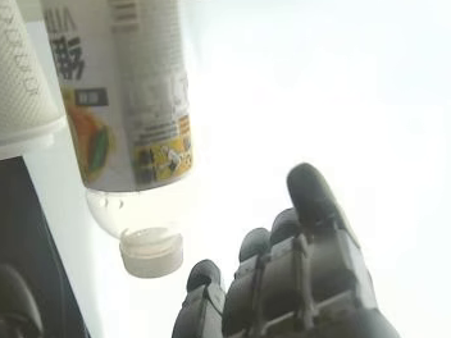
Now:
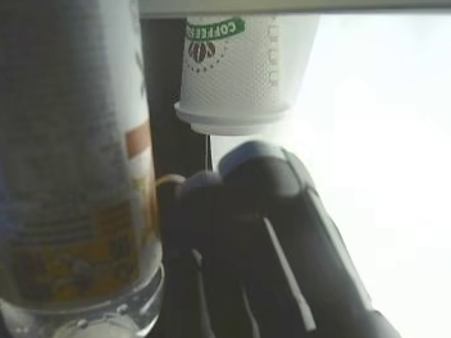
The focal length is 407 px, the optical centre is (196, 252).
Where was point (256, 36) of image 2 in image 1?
out of view
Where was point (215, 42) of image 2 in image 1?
out of view
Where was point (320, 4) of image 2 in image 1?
out of view
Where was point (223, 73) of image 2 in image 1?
out of view
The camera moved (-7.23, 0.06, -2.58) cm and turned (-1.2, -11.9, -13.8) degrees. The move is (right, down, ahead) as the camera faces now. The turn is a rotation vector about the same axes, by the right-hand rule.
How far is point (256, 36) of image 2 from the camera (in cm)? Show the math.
Same point in image 1: out of view, so can't triangulate
Depth by eye ~ 25.4 cm
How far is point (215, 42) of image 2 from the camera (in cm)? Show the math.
Same point in image 1: out of view, so can't triangulate
Depth by eye ~ 25.8 cm
